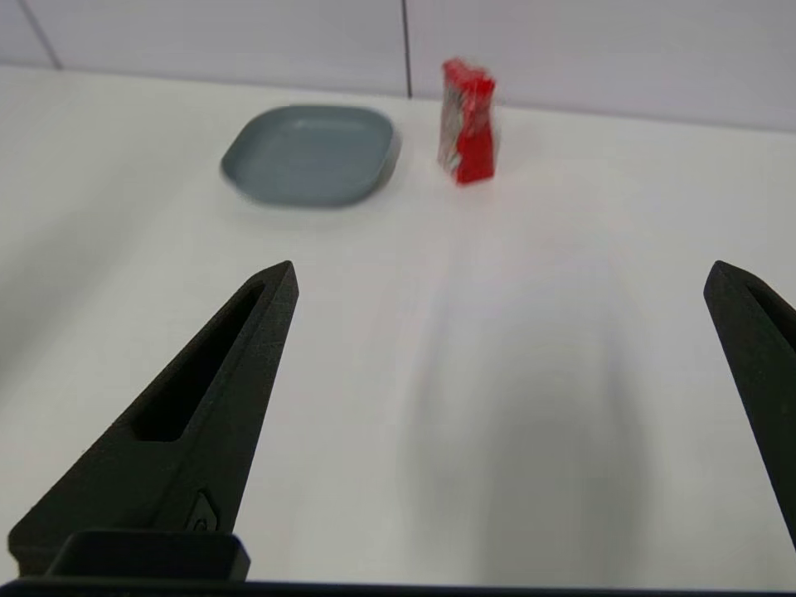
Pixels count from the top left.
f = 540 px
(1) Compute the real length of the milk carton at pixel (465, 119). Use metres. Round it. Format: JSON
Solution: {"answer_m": 0.09}
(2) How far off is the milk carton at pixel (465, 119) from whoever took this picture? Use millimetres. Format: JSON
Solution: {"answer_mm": 397}
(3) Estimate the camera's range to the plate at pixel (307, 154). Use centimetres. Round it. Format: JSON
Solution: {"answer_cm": 48}
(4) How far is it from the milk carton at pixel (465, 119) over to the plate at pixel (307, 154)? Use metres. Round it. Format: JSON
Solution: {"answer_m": 0.16}
